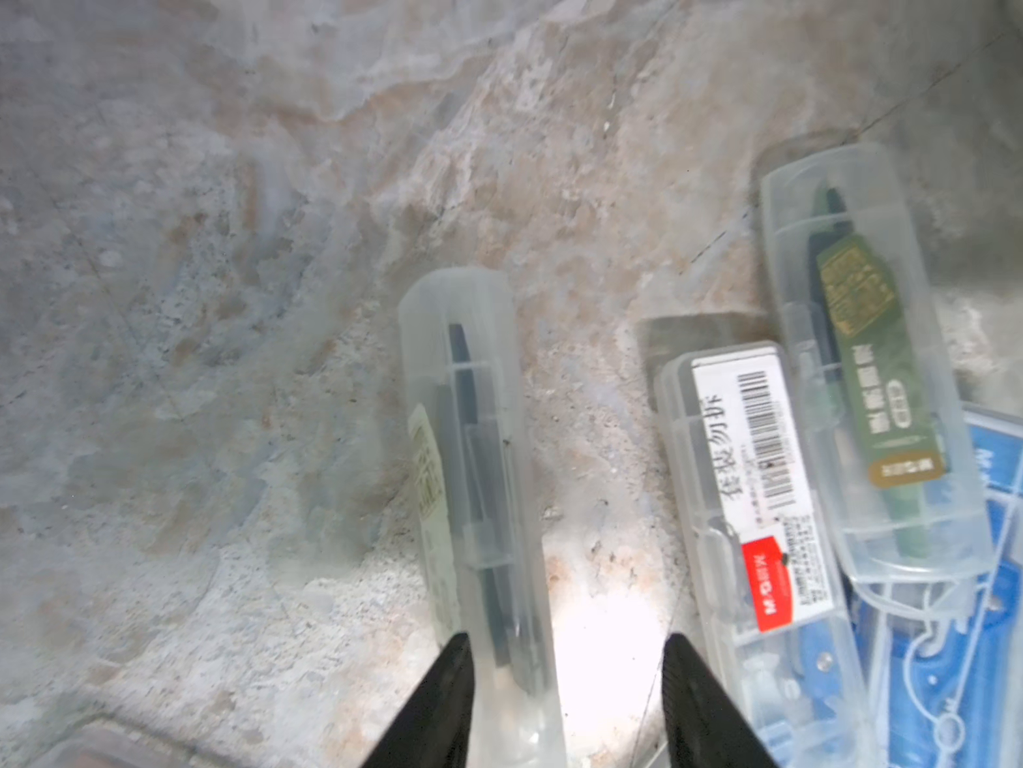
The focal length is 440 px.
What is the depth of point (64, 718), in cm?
12.7
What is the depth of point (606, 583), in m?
0.15
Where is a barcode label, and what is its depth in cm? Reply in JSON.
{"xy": [742, 395], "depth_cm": 13.5}
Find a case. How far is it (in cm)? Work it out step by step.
Position in the image: (882, 414)
Endpoints: (811, 155), (924, 582)
Apparent size = √((924 − 811)² + (582 − 155)²) = 442 px
True size ≈ 13.8 cm
Depth = focal length × true size / apparent size = 440 × 13.8 / 442 = 13.7 cm
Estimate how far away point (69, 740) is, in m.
0.13
